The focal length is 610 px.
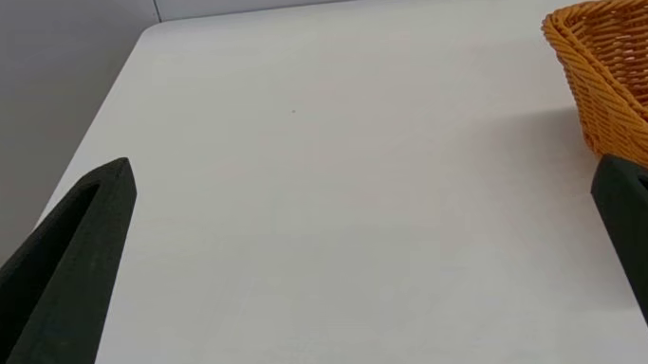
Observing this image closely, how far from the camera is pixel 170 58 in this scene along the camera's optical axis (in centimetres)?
63.3

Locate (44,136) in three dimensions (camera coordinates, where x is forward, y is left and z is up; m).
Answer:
(0.795, 0.362, 0.058)

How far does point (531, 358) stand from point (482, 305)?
4.4 cm

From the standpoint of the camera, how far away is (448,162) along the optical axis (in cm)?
46.7

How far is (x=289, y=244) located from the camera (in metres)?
0.41

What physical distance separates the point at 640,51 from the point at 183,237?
0.38 m

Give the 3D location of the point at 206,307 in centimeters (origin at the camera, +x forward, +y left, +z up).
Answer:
(38.0, 7.3, -7.9)

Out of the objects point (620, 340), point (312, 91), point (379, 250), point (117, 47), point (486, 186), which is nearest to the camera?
point (620, 340)

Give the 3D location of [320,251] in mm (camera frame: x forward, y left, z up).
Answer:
(408, 2, -47)

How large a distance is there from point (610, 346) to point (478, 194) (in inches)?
5.54

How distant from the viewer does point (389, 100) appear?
0.54m

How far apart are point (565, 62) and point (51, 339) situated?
410 mm

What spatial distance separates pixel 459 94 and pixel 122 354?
0.35 m

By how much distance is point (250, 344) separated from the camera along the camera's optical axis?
0.36m

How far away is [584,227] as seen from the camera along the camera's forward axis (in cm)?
40.4

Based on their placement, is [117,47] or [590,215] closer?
[590,215]

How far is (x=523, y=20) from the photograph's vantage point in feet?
2.07

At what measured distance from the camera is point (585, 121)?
44.2 centimetres

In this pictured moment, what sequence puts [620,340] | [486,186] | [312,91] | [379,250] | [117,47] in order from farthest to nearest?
[117,47] > [312,91] > [486,186] > [379,250] > [620,340]

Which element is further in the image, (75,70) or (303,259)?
(75,70)

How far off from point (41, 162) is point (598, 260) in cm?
71.0

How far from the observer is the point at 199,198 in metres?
0.46

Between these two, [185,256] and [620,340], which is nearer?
[620,340]
